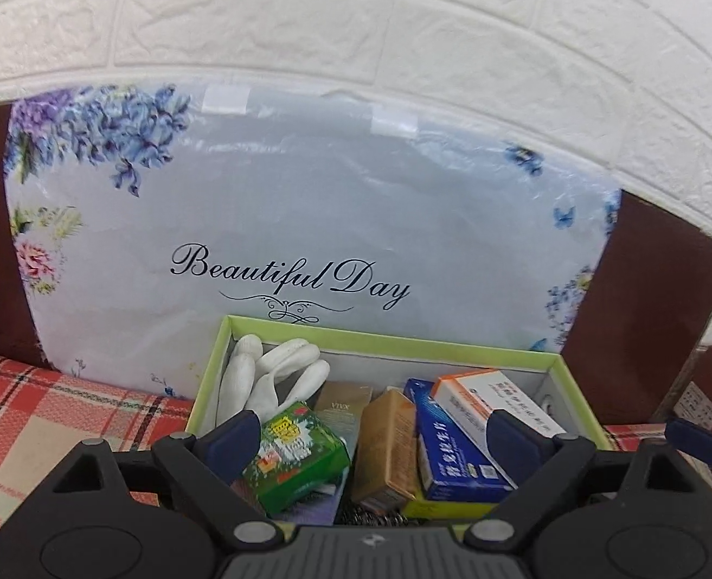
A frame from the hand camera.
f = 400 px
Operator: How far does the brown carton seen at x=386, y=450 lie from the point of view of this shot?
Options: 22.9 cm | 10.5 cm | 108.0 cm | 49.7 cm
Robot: 22.9 cm
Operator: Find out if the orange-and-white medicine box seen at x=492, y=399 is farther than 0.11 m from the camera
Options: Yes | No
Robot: Yes
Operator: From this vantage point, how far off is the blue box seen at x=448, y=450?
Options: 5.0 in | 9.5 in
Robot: 9.5 in
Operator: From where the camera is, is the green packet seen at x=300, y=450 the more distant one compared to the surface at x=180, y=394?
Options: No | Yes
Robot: No
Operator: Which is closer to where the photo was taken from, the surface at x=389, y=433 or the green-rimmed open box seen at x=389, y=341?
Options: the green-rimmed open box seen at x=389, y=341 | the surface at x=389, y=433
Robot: the surface at x=389, y=433
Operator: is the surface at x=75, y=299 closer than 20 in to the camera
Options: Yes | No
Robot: Yes
